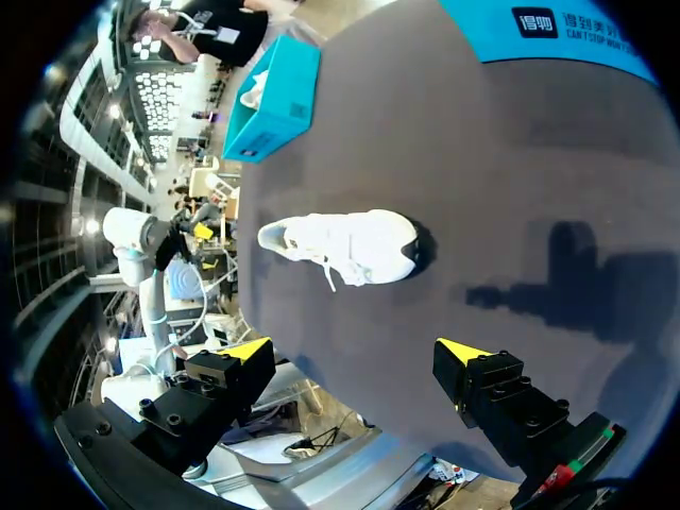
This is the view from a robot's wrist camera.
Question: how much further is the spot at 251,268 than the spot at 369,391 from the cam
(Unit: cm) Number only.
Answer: 40.4

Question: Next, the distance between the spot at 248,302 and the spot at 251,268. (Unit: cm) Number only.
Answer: 17.1

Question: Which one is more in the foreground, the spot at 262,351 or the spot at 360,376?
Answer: spot at 262,351

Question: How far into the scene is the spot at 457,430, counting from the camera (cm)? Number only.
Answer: 24.6

